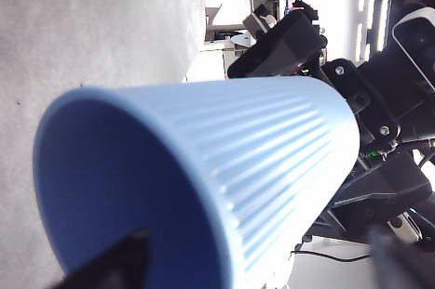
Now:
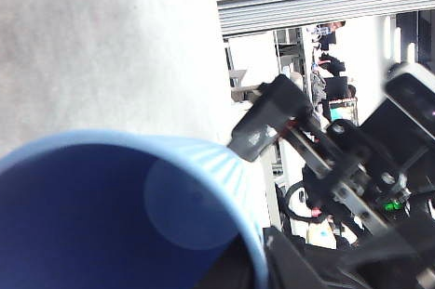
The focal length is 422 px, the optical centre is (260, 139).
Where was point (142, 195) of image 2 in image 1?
hidden
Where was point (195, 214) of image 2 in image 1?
hidden
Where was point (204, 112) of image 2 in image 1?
[179, 44]
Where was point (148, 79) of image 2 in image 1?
out of view
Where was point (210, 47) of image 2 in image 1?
out of view
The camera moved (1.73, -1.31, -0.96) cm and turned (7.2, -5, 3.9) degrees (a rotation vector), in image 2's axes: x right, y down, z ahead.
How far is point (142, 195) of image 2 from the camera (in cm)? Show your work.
Match in image 1: hidden, so can't triangulate
Estimated depth ≈ 18.3 cm
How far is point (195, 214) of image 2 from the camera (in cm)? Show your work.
Match in image 1: hidden, so can't triangulate
Estimated depth ≈ 19.1 cm
